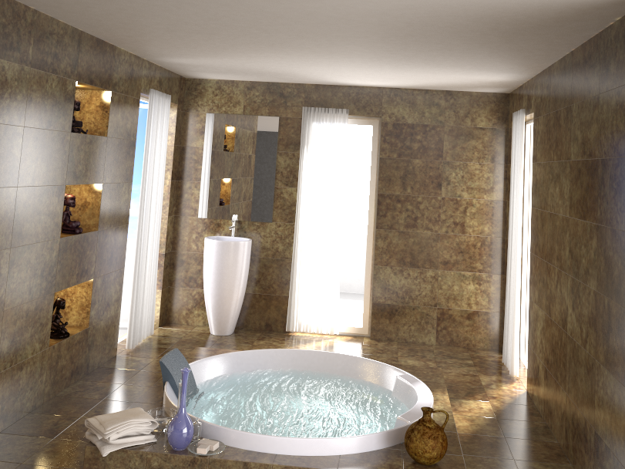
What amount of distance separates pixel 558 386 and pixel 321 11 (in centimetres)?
285

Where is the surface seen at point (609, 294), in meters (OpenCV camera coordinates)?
(1.51, 0.30, 3.47)

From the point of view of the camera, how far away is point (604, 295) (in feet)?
11.7

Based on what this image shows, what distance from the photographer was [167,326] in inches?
274

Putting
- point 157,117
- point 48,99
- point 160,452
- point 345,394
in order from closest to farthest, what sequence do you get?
point 160,452 < point 48,99 < point 345,394 < point 157,117

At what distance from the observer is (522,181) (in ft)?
18.7

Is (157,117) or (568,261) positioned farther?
(157,117)

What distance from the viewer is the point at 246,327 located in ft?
23.0

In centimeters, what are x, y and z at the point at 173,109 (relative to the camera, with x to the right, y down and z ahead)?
(-142, -126, 671)

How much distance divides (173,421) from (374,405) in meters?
1.53

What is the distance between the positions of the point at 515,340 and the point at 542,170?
5.21ft

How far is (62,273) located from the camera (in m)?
4.76

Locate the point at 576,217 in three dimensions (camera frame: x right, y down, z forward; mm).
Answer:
(1610, -100, 4088)

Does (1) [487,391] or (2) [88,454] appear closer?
(2) [88,454]

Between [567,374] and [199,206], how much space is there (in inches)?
156

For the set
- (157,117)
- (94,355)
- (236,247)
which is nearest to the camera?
(94,355)

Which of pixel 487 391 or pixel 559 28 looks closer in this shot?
pixel 559 28

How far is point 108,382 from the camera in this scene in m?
5.25

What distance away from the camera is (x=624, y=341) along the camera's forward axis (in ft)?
10.7

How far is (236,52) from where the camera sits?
503 cm

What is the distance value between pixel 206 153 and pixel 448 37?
11.6ft

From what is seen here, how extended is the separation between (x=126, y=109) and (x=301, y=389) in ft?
8.47

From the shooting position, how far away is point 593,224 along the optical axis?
373 centimetres
